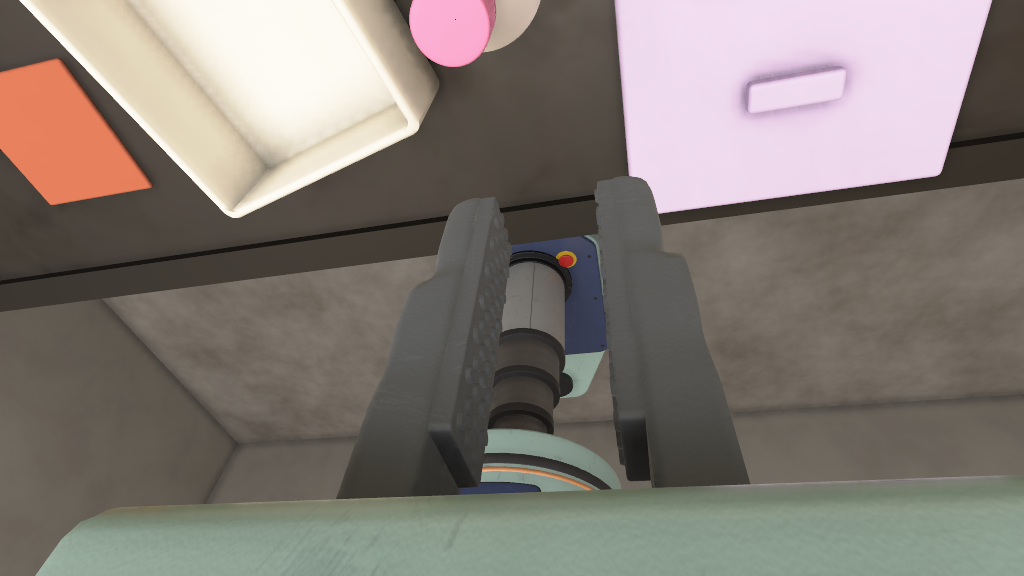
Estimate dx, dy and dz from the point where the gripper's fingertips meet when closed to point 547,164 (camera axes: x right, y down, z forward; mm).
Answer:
(23, -89, 363)

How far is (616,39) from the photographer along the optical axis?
0.419 meters

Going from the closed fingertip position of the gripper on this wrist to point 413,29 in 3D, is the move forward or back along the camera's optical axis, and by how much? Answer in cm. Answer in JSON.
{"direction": "forward", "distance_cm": 8.7}

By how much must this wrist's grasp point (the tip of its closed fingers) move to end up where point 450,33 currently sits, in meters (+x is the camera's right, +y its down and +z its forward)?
(-0.036, -0.078, 0.087)

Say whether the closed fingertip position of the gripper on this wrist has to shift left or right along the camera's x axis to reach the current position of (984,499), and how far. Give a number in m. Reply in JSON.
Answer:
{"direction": "right", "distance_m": 0.022}

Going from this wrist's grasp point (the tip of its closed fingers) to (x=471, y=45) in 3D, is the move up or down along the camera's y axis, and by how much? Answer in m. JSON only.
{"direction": "up", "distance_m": 0.074}

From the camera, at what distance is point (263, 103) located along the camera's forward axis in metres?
0.468

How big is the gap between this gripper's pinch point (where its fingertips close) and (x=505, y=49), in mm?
343

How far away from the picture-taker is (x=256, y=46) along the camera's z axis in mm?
436

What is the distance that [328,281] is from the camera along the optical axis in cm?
162.7

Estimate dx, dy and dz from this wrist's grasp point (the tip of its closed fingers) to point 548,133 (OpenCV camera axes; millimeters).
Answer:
(23, -112, 343)

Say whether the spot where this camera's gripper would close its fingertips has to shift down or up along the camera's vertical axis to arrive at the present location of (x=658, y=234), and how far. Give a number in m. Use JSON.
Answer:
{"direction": "down", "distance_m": 0.018}

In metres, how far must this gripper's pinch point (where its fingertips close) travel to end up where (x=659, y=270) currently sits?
0.056

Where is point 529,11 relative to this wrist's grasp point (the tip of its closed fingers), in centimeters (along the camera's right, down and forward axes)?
(-0.1, -11.9, 14.7)

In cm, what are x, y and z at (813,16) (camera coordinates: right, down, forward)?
(22.1, -19.9, 38.5)

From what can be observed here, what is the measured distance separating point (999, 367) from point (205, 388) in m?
2.754

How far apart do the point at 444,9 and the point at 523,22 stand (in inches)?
3.20

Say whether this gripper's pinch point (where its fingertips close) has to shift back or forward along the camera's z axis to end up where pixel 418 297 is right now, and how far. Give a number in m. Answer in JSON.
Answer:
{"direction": "back", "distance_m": 0.040}

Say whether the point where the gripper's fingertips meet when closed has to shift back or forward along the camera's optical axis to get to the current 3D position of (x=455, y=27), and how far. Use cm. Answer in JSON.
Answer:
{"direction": "forward", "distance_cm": 8.5}
